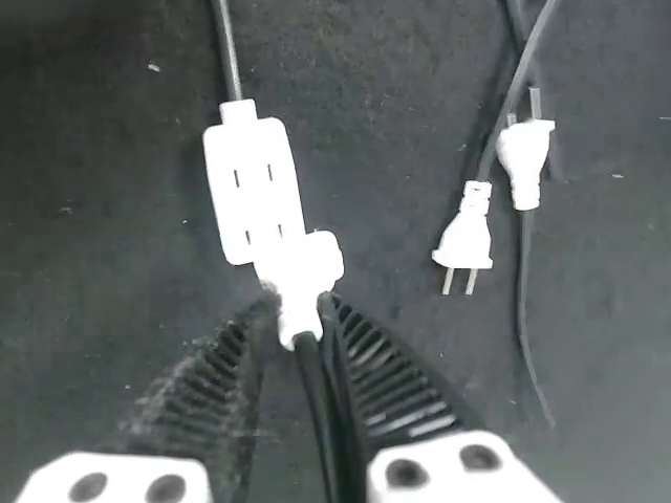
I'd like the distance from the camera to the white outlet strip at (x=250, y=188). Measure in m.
Estimated at 0.163 m.
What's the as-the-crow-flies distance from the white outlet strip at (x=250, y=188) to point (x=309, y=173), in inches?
Around 1.3 in.
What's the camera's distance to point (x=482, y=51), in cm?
Around 19.4 cm.
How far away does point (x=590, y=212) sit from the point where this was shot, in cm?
24.0 cm or so.
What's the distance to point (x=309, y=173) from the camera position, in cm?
Close to 18.7 cm.
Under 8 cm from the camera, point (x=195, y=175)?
no
